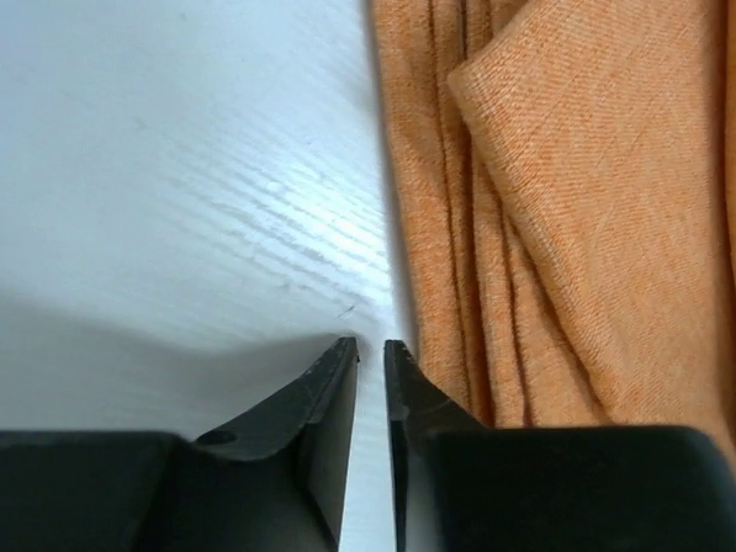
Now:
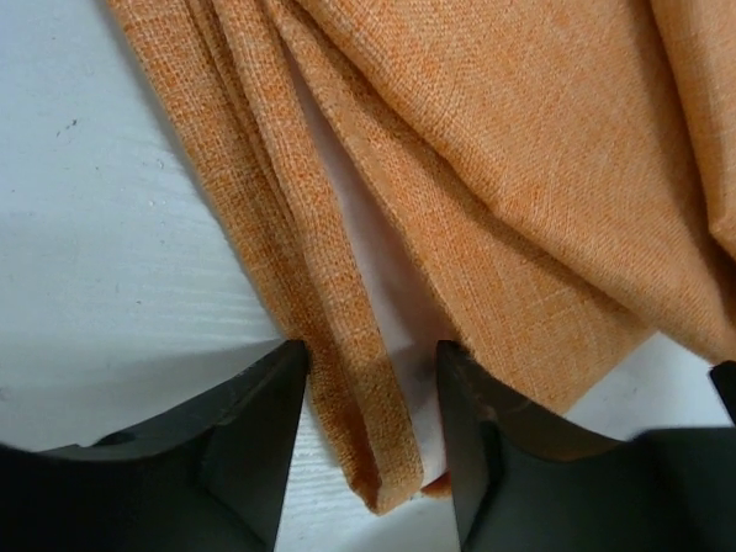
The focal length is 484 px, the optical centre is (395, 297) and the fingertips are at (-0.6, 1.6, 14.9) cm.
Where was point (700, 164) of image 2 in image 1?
out of view
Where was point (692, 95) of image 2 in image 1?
out of view
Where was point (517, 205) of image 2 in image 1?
[624, 409]
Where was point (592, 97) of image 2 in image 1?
[680, 322]
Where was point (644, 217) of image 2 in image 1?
[701, 419]
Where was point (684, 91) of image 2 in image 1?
out of view
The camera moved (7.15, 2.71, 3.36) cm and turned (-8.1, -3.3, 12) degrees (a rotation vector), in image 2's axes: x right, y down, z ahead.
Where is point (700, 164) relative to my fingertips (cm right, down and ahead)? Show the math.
In image 1: out of view, so can't triangulate
Estimated depth ≈ 19.6 cm
Right of the camera ≈ 12.5 cm
Down from the camera ≈ -5.5 cm
From the fingertips = (right, down, depth) - fingertips = (12.5, -5.5, 19.6) - (-0.6, 1.6, 14.9) = (13.1, -7.1, 4.7) cm
Would the fingertips close on that exact spot? no
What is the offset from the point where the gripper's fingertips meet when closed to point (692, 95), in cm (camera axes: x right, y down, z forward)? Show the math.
In image 1: out of view, so can't triangulate
Estimated depth ≈ 18.6 cm
Right of the camera ≈ 11.6 cm
Down from the camera ≈ -7.9 cm
From the fingertips = (right, down, depth) - fingertips = (11.6, -7.9, 18.6) - (-0.6, 1.6, 14.9) = (12.2, -9.5, 3.7) cm
Would the fingertips close on that exact spot? no
